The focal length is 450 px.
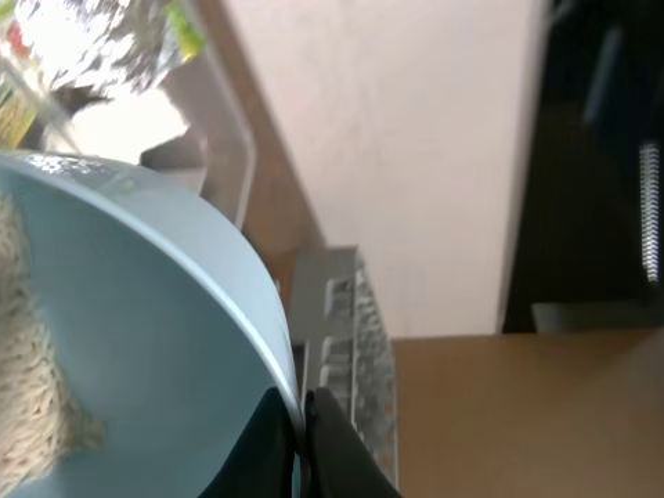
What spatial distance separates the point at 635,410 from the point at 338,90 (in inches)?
40.14

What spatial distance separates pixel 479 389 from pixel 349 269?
0.706 metres

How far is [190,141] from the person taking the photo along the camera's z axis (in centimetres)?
30.2

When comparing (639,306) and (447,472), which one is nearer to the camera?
(447,472)

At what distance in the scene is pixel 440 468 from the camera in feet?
3.614

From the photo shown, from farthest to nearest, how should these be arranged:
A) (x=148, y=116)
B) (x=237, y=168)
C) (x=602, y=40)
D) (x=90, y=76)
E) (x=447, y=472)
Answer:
(x=447, y=472) > (x=602, y=40) > (x=237, y=168) > (x=148, y=116) > (x=90, y=76)

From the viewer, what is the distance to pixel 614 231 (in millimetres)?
935

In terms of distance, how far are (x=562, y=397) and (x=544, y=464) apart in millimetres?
168

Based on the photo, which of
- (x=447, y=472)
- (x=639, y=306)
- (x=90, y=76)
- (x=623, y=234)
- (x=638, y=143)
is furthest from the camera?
(x=639, y=306)

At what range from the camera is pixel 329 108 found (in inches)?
25.82

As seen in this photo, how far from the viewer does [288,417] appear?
0.078 m

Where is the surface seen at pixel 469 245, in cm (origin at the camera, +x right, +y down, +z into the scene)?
(28.1, -0.7, 94.9)

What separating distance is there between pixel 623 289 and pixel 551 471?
18.20 inches

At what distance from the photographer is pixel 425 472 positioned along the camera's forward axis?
3.623 feet

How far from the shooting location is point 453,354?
49.80 inches

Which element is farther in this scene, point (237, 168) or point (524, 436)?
point (524, 436)

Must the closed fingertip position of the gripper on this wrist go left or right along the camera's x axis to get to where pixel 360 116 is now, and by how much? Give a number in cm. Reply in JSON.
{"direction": "right", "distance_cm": 4.8}

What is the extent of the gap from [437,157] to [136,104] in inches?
22.23

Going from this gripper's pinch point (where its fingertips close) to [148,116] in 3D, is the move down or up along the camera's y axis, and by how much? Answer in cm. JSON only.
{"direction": "up", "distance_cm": 11.5}

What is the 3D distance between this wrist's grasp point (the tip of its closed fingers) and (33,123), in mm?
215

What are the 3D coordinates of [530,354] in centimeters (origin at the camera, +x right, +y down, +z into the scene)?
(52.0, 27.9, 121.8)

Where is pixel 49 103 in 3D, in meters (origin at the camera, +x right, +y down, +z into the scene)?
(-0.146, -0.076, 0.221)

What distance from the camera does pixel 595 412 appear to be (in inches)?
43.30

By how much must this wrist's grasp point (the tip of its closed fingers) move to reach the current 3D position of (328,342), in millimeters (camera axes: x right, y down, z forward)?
(2, 94, 524)

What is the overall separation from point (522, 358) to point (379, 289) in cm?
45.0

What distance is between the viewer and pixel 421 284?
1.072 m
